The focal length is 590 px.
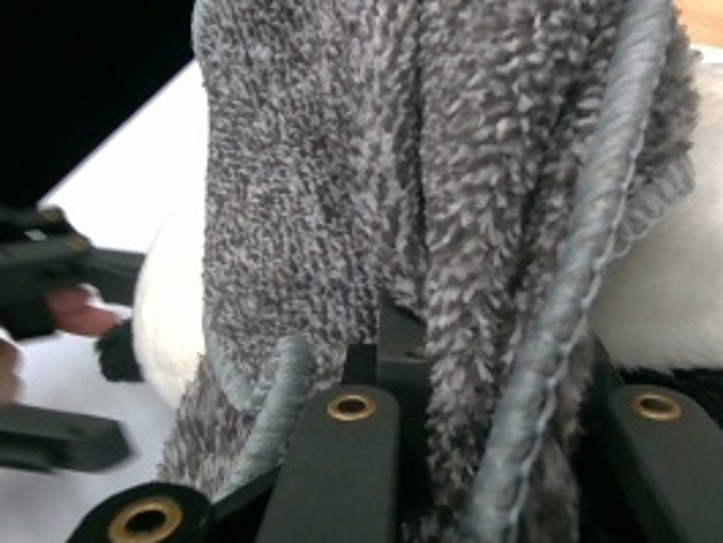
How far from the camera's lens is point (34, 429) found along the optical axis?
19.4 centimetres

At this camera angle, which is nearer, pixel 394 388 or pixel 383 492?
pixel 383 492

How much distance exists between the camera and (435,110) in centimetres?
8.3

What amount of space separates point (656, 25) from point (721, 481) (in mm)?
56

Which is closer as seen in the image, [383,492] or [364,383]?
[383,492]

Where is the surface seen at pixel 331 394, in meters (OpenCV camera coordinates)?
(-0.004, 0.016, 0.078)

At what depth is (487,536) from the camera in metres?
0.067

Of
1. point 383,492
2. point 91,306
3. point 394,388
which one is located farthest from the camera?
point 91,306

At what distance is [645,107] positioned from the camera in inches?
2.85

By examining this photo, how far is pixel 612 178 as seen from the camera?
0.071 meters

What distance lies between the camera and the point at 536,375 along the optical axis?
0.070 meters

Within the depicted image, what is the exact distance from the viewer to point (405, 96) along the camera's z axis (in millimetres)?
87

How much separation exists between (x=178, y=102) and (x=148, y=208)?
0.108 meters

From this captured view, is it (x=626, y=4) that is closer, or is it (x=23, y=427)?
(x=626, y=4)

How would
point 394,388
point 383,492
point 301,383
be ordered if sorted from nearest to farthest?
point 383,492
point 394,388
point 301,383

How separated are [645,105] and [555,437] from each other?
0.143 ft

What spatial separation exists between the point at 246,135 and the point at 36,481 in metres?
0.281

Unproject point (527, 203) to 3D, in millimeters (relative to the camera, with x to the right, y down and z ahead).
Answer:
(22, -9, 76)

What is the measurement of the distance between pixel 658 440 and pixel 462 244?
33 millimetres

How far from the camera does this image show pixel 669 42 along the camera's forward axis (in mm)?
77

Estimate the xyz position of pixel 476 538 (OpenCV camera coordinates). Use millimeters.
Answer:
(13, 31, 68)

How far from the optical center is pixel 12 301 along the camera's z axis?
23.7cm

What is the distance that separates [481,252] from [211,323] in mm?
82
